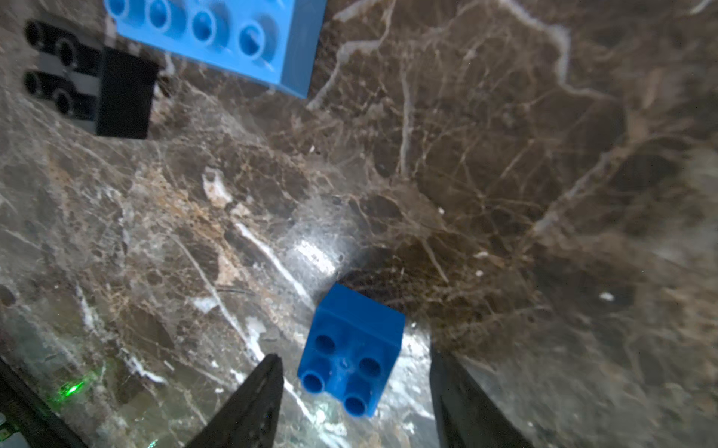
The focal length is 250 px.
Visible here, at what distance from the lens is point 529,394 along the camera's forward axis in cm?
9.5

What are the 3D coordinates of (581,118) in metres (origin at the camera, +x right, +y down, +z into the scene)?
(0.066, -0.029, 0.074)

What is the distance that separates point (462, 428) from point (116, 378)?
8.14 inches

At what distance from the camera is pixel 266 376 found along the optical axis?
83 mm

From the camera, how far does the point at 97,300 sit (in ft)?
0.49

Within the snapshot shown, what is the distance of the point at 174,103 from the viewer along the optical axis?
10.7 centimetres

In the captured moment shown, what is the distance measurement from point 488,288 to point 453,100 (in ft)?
0.20

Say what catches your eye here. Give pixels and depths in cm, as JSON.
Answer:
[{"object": "light-blue oblong brick", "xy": [217, 35], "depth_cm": 7.2}, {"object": "small dark-blue brick", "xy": [351, 348], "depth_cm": 8.5}]

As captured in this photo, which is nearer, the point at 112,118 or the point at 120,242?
the point at 112,118

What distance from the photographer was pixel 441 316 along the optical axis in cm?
9.8

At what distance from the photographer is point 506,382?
97mm

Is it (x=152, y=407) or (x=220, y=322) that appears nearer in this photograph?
(x=220, y=322)

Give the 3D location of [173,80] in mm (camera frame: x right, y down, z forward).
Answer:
(-77, -56, 105)

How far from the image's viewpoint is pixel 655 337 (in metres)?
0.08

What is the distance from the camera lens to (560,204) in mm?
80

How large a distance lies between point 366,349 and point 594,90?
10.0cm

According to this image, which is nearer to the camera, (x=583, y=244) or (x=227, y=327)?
(x=583, y=244)

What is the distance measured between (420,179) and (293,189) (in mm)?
50
